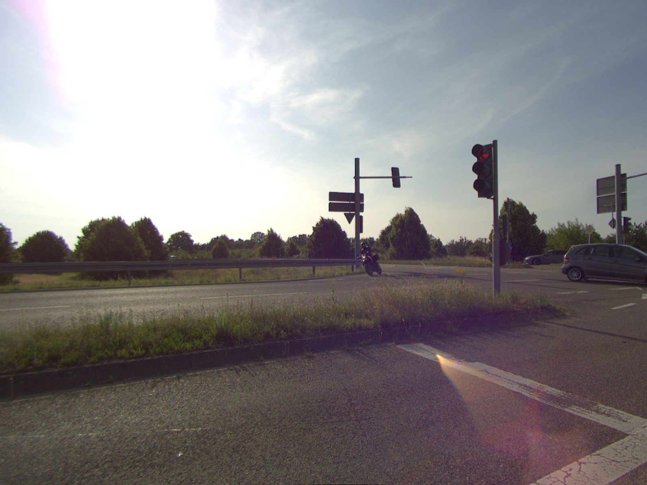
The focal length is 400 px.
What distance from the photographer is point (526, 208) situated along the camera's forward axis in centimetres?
4684

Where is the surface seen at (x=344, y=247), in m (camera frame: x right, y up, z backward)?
(3.59, -0.73, -65.95)

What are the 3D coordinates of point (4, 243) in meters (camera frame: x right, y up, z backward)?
(-20.58, -0.08, -26.87)

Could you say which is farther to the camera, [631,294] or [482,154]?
[631,294]

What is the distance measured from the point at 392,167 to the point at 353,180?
3.29 m

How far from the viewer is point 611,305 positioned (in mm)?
9227

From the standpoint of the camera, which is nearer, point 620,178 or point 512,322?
point 512,322

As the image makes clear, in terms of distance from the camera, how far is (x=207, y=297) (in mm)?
10399

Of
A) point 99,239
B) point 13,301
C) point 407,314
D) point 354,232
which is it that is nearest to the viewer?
point 407,314

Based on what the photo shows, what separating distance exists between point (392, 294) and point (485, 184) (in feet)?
11.4

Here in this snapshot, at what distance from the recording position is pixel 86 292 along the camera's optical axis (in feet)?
35.7

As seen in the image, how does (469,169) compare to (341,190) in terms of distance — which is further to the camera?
(341,190)

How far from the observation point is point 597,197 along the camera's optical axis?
30363 mm

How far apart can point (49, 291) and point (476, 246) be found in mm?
67111

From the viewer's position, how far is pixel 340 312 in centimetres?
718

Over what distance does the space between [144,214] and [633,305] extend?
193 ft

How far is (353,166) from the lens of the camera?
88.8 ft

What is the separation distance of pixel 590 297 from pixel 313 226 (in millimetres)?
57765

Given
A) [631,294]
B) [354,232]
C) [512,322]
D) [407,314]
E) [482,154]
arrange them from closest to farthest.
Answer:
[407,314] < [512,322] < [482,154] < [631,294] < [354,232]

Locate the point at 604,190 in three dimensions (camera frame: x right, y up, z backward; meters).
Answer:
(21.77, 3.86, -29.74)

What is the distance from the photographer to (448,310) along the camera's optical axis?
7.24 meters

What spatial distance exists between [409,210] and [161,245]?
36.6 metres

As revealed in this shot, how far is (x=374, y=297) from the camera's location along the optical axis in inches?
294
